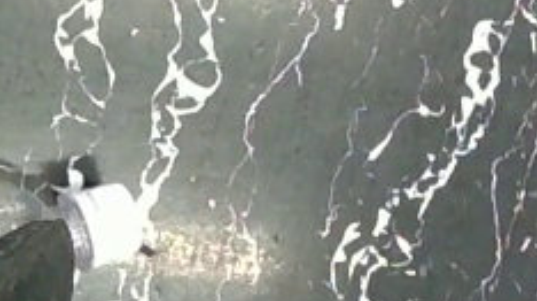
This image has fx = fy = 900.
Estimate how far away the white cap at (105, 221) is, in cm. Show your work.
Real size ≈ 3.1 cm
Edge pixels: (94, 186), (117, 260)
Size in the image = sqrt((117 - 94)^2 + (260 - 186)^2) = 77 px
Depth = focal length * real size / size in the image = 900 * 3.1 / 77 = 36.2 cm
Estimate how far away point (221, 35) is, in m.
0.402
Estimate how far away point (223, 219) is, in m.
0.418
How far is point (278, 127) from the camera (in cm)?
42.3
